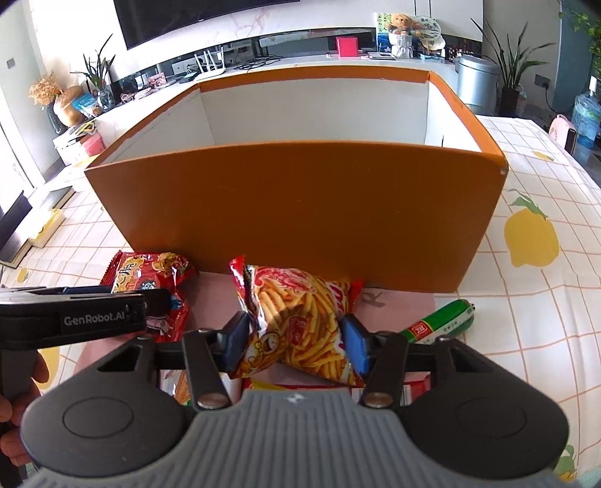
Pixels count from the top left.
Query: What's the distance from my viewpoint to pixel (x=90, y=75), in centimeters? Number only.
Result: 134.1
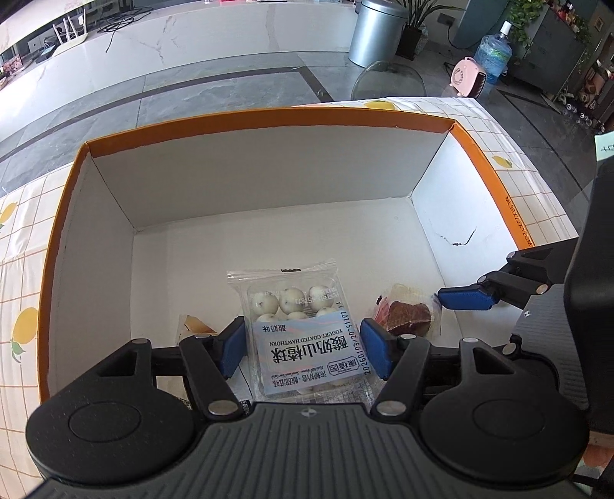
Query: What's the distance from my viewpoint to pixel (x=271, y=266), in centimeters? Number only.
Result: 24.3
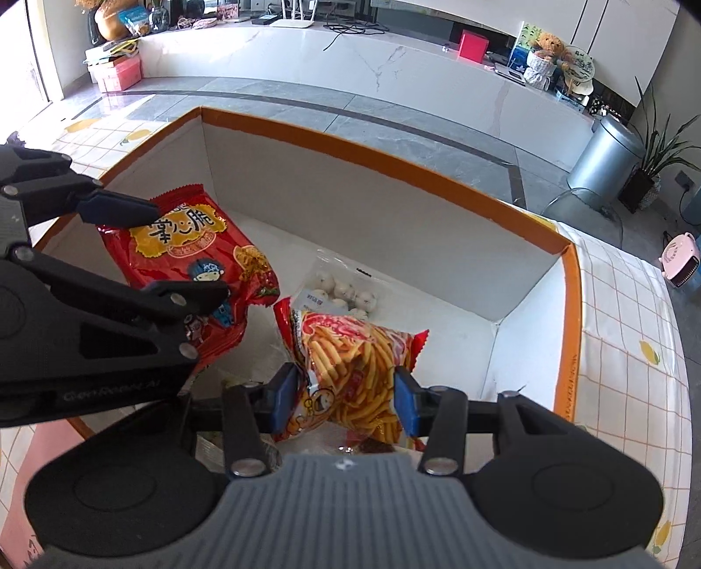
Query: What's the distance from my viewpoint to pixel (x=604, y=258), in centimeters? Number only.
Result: 34.0
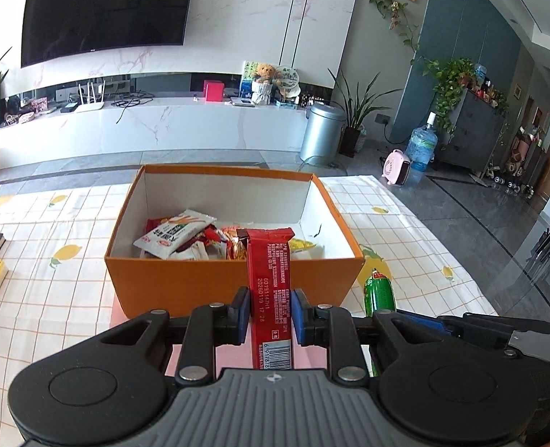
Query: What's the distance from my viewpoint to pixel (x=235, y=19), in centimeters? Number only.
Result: 141.2
